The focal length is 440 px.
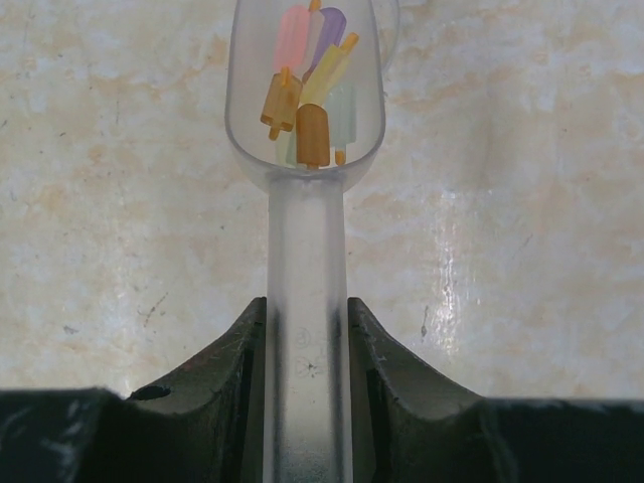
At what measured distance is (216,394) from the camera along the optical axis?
69 millimetres

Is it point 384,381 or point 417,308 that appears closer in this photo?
point 384,381

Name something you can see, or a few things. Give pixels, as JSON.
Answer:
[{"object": "clear scoop", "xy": [306, 221]}]

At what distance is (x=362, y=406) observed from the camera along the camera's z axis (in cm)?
8.2

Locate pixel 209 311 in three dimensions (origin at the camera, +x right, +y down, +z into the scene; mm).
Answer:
(-82, 51, 317)

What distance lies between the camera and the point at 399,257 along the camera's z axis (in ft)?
0.99

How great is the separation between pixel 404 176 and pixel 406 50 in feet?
0.27

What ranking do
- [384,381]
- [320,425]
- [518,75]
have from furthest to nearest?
[518,75]
[320,425]
[384,381]

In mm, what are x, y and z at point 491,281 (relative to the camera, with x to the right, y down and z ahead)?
(117, 28, 301)

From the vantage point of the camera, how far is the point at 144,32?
300 millimetres

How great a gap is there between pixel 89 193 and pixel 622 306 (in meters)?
0.38

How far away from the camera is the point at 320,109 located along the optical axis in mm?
139

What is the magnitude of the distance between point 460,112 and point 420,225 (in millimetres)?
80

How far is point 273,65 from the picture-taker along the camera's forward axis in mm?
142

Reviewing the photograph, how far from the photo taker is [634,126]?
28.4cm

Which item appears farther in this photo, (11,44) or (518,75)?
(11,44)

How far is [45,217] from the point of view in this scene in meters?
0.32

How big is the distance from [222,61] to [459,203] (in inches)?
7.43
